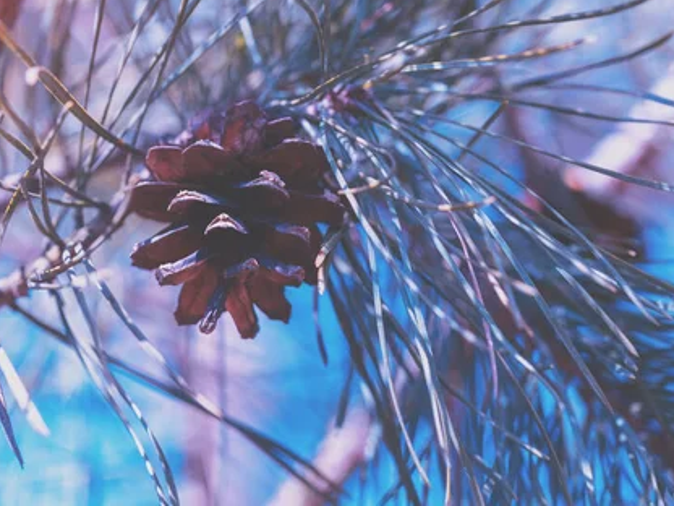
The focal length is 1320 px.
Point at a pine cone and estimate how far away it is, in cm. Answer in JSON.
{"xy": [235, 216], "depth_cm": 25.7}
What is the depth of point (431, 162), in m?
0.267
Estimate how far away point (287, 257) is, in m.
0.255
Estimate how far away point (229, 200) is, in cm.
25.9
